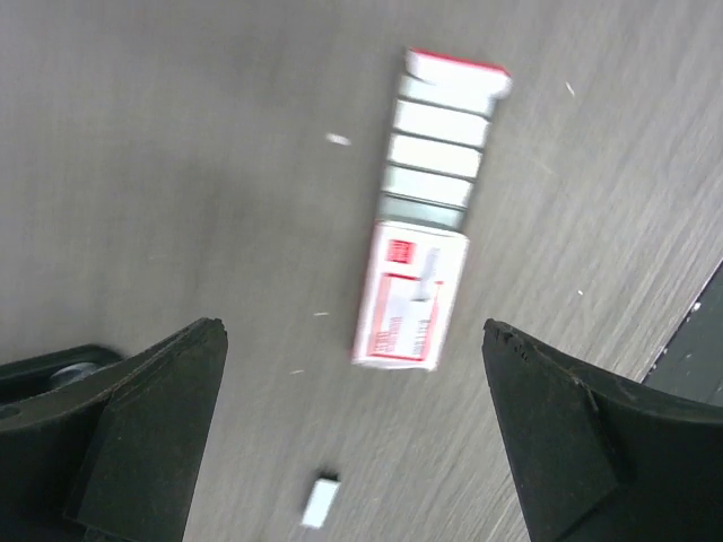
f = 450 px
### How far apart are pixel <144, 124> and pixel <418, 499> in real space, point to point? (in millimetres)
239

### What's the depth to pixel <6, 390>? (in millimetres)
209

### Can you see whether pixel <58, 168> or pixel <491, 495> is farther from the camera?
pixel <491, 495>

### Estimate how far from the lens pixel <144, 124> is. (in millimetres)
178

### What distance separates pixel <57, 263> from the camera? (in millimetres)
197

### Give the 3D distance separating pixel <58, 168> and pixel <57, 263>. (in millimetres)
43

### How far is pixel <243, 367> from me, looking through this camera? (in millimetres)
219

